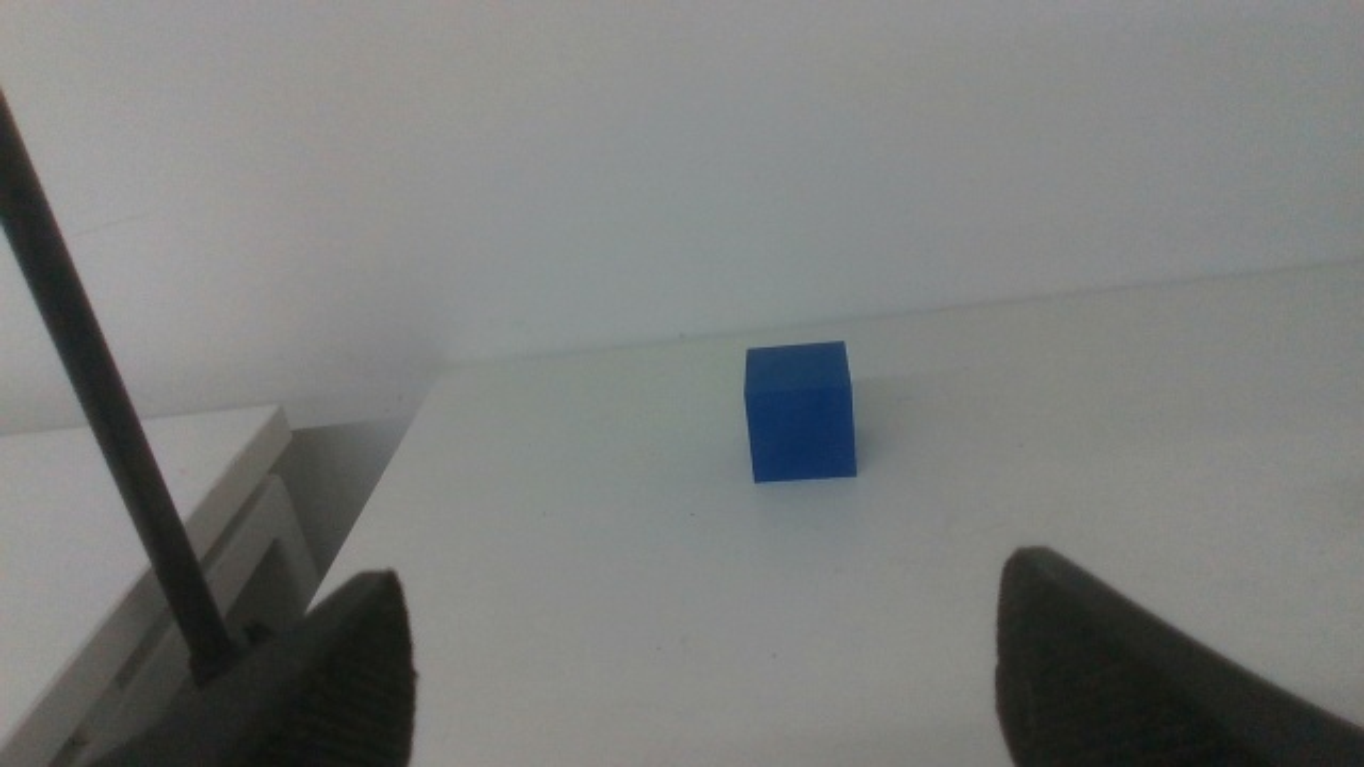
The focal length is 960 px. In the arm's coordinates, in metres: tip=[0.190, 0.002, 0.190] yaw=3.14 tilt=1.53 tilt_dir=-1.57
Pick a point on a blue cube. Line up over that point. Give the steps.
Blue cube: at (800, 416)
Where the gripper would land: below the image
Error right in the image ≈ 0.038 m
Error up in the image ≈ 0.313 m
Image right, in the arm's axes = (cos(yaw), sin(yaw)) = (cos(3.14), sin(3.14)) = (-1.000, 0.002)
Image up, in the arm's axes = (-sin(yaw), cos(yaw)) = (-0.002, -1.000)
Move = error right × image right + error up × image up = 0.038 × (-1.000, 0.002) + 0.313 × (-0.002, -1.000) = (-0.039, -0.313) m
Target = tip + move = (0.190, 0.002) + (-0.039, -0.313) = (0.151, -0.311) m
Distance to move = √((-0.039)² + (-0.313)²) = 0.315 m
Already lined up (within 0.02 m)? 0.315 ≥ 0.02, so no
